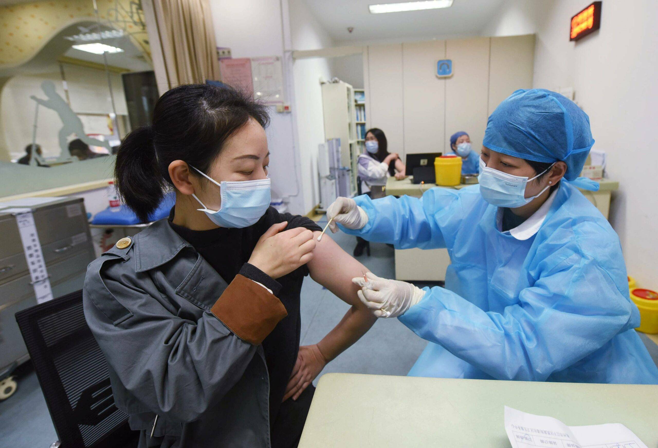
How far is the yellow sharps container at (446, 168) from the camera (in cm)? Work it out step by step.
Endpoints: (448, 155), (448, 186)
True span ≈ 23.0 cm
Span in the image = 186 − 155 = 31 px
Focal length ≈ 360 px
Distance from the camera = focal length × true span / span in the image = 360 × 23.0 / 31 = 267.1 cm
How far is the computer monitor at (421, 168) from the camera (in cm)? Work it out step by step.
Endpoints: (406, 155), (441, 154)
True span ≈ 32.6 cm
Span in the image = √((441 − 406)² + (155 − 154)²) = 35 px
Distance from the camera = focal length × true span / span in the image = 360 × 32.6 / 35 = 335.3 cm
